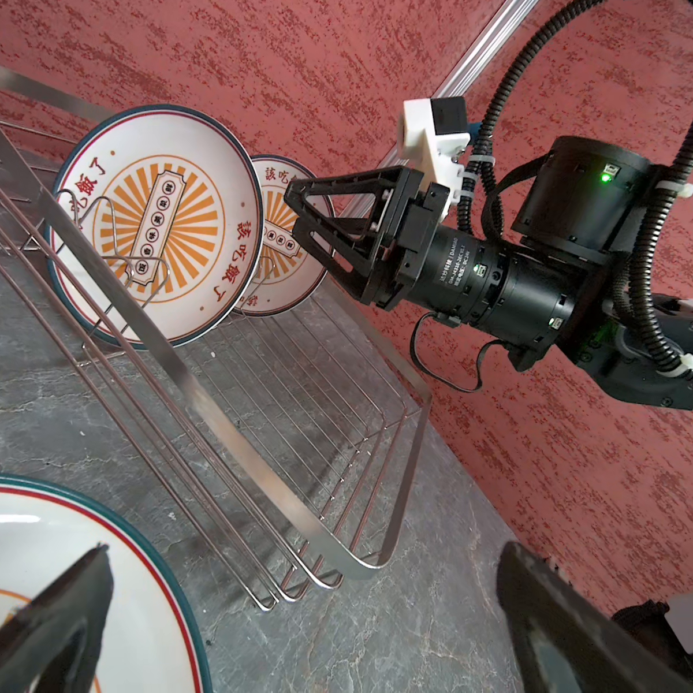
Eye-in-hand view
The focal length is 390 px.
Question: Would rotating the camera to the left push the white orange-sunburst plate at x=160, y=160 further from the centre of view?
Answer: no

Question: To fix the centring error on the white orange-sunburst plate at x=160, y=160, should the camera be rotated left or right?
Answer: left

